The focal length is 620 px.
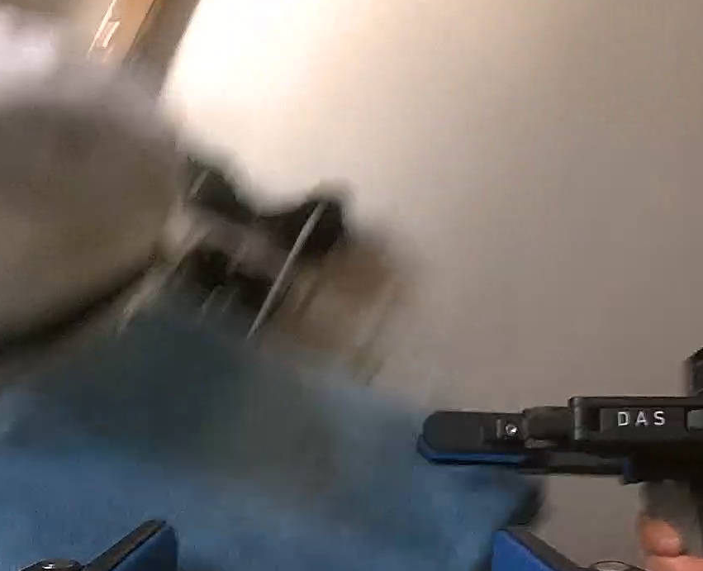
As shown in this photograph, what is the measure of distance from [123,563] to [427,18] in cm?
127.9

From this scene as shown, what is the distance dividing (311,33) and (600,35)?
24.10 inches

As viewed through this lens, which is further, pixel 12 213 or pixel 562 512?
pixel 562 512

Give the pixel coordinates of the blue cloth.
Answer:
[201, 473]

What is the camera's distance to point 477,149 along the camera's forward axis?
4.024 ft

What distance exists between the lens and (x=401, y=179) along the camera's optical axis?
1.24 metres

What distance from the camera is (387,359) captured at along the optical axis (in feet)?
4.19

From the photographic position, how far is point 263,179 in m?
1.25

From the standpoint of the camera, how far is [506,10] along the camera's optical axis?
3.914 ft

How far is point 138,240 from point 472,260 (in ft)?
3.23

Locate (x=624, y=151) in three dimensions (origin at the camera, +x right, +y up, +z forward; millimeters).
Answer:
(579, 303, 1210)

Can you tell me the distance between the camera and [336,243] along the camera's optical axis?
1.25 metres

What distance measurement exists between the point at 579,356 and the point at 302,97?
79.9 cm

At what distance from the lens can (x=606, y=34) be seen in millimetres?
1180

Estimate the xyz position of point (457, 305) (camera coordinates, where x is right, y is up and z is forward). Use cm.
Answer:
(21.8, -3.8, 126.4)

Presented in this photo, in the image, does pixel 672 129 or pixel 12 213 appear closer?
pixel 12 213

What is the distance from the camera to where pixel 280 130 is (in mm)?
1236

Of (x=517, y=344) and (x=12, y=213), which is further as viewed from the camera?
(x=517, y=344)
